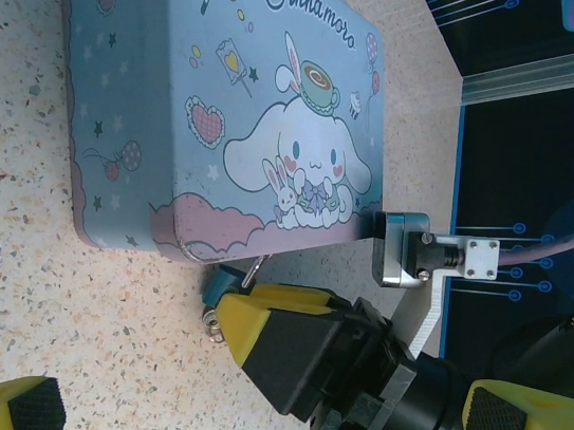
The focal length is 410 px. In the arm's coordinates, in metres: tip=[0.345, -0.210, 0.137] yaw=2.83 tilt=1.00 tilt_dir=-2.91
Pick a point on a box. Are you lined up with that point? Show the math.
Box: at (227, 112)
Spot straight below the gripper: (21, 326)
Offset right in the picture ≈ 0.042 m
Offset up in the picture ≈ 0.084 m
Picture right, in the arm's axes = (cos(yaw), sin(yaw)) = (cos(2.83), sin(2.83)) = (-0.952, 0.307)
Picture up, in the arm's axes = (-sin(yaw), cos(yaw)) = (-0.307, -0.952)
Move = offset right × picture right + offset up × picture up = 0.042 × (-0.952, 0.307) + 0.084 × (-0.307, -0.952) = (-0.066, -0.067) m
New position = tip + move = (0.345, -0.210) + (-0.066, -0.067) = (0.279, -0.277) m
Length of the move = √((-0.066)² + (-0.067)²) = 0.094 m
Lined up (within 0.02 m)? 0.094 ≥ 0.02, so no
